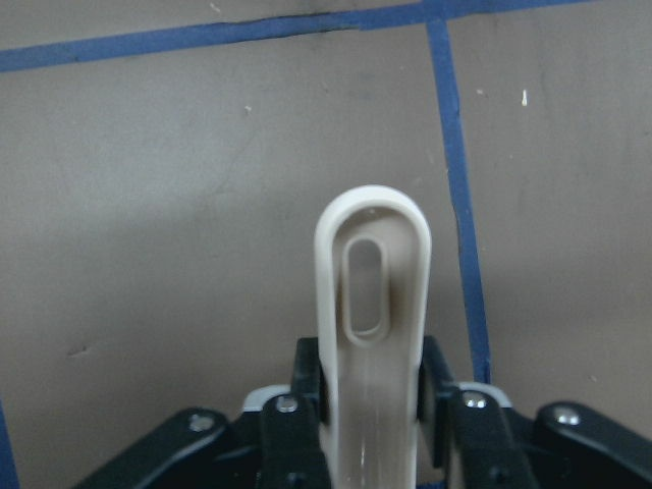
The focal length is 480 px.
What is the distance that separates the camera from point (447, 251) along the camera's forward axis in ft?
0.775

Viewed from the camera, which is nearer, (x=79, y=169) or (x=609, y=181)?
(x=79, y=169)

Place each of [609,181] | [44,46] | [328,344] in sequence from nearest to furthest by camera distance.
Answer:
1. [328,344]
2. [44,46]
3. [609,181]

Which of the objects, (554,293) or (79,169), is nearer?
(79,169)

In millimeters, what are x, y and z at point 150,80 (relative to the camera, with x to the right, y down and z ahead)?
(-85, -75, 221)

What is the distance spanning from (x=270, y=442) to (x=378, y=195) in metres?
0.074

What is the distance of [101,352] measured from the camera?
0.741ft

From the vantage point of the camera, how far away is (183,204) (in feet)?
0.738

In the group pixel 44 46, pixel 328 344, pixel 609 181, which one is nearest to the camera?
pixel 328 344

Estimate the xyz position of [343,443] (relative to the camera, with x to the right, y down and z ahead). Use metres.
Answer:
(0.004, 0.072, 0.172)

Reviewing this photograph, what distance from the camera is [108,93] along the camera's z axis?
0.720ft

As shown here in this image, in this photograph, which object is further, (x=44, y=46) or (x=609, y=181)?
(x=609, y=181)

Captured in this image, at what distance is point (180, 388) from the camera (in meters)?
0.230

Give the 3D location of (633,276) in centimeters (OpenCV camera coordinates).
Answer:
(15.4, 1.7, 24.5)

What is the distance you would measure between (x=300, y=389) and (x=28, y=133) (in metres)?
0.186

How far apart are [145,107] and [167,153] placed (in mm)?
23

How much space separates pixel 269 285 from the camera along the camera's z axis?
0.230 meters

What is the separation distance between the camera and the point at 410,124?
231mm

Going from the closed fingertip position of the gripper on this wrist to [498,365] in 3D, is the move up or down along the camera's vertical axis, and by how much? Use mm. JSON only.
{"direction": "down", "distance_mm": 23}

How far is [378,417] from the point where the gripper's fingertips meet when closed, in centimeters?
2.5

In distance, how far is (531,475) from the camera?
0.077 metres

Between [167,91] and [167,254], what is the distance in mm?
76

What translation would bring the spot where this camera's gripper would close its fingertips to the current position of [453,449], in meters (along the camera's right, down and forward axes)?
(0.014, 0.005, -0.058)

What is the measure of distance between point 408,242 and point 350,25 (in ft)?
0.435

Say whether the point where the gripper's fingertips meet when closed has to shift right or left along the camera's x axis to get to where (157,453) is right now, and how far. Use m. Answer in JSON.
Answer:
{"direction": "left", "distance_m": 0.045}

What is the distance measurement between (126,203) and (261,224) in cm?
6.3

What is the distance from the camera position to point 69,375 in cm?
22.5
